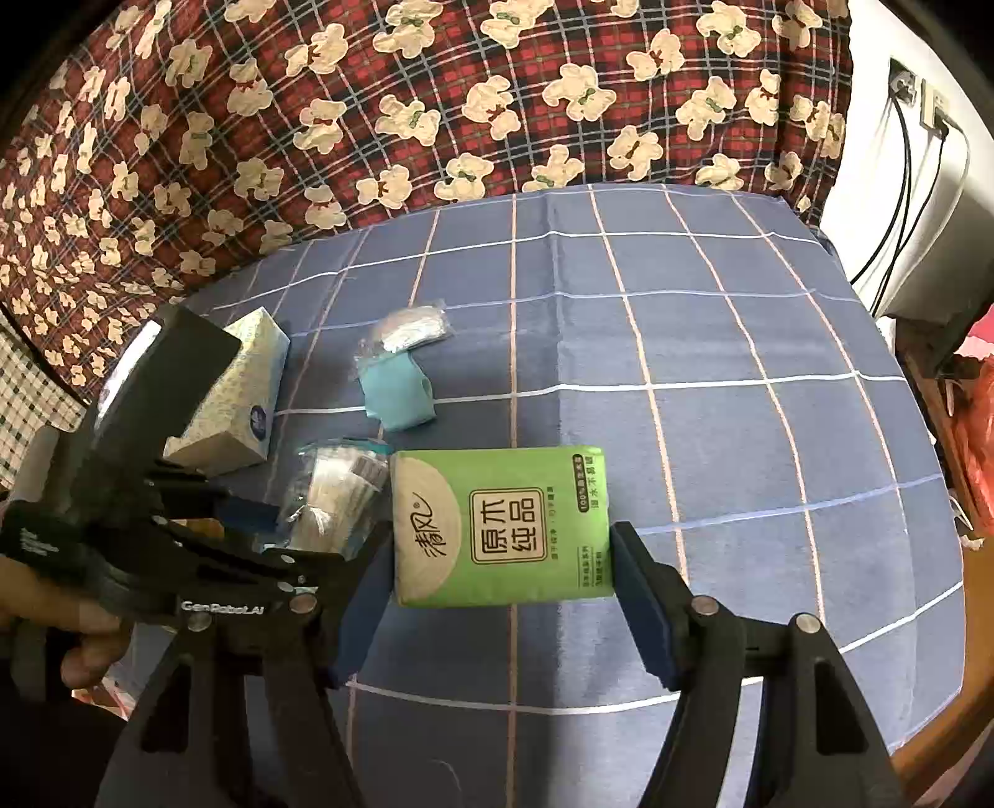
Prompt: Estimate the offset from the camera to the green tissue pack in meters, expressed along x right, y down, z forward.
Response: (-0.004, 0.029, 0.109)

